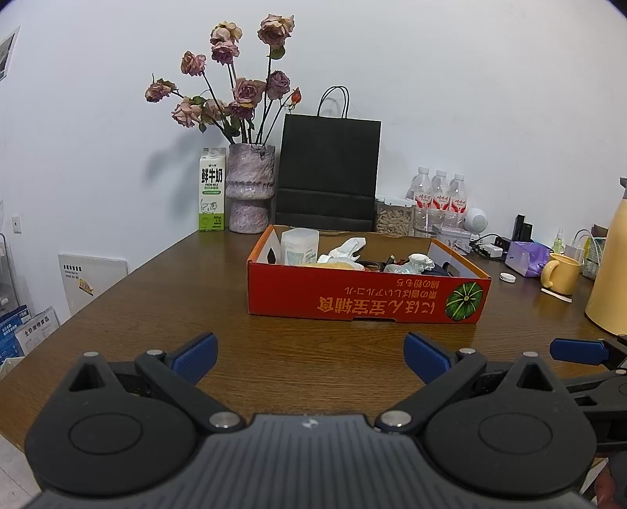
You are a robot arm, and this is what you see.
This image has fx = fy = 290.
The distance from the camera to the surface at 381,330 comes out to 35.0 centimeters.
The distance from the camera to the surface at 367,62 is 71.4 centimeters.
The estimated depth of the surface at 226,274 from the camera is 49.1 centimeters.
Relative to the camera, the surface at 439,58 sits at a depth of 69.1 centimeters.
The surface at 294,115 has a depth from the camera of 69.0 centimeters.
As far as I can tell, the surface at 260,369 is 26.9 centimeters from the camera.
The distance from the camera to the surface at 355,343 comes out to 32.3 centimeters.
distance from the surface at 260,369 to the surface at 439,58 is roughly 97.0 centimeters
